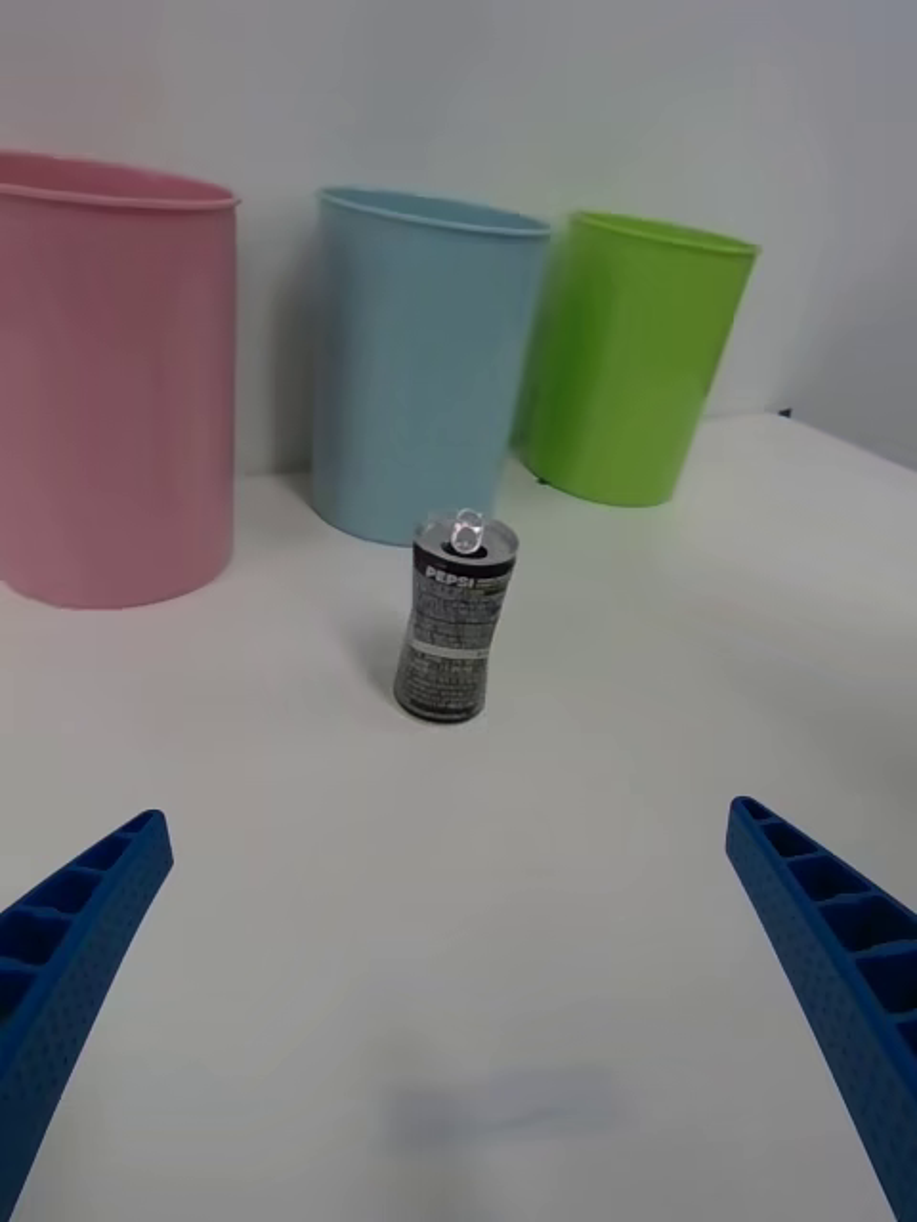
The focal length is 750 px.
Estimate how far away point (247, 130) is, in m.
0.497
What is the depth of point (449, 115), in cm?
56.3
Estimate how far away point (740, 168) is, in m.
0.745
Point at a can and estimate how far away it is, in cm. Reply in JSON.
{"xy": [463, 575], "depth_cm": 34.8}
